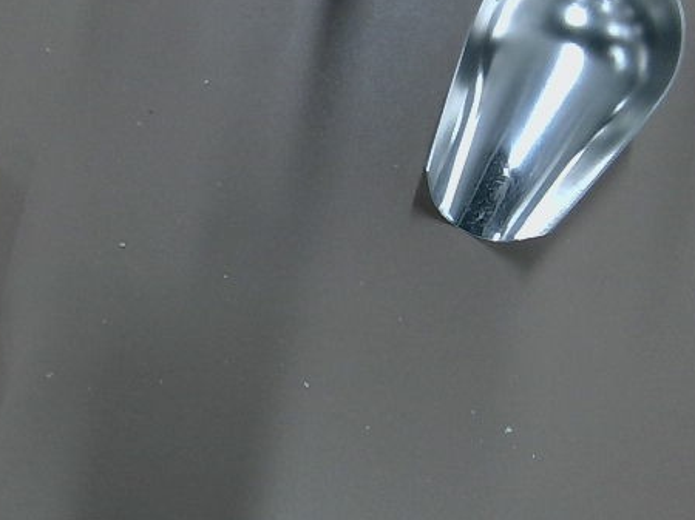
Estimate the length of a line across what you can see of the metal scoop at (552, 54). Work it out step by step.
Actual size ~ 9.5 cm
Opposite edges: (476, 16), (656, 105)
Size in pixels = sqrt((656 - 476)**2 + (105 - 16)**2) = 201 px
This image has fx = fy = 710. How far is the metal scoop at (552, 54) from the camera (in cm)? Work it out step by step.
Distance from the camera = focal length * actual size / size in pixels = 710 * 9.5 / 201 = 33.6 cm
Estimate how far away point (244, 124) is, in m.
0.37
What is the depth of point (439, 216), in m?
0.36
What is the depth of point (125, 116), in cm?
37.2
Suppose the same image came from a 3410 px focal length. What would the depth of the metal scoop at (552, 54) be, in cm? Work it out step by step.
Distance from the camera = focal length * actual size / size in pixels = 3410 * 9.5 / 201 = 161.2 cm
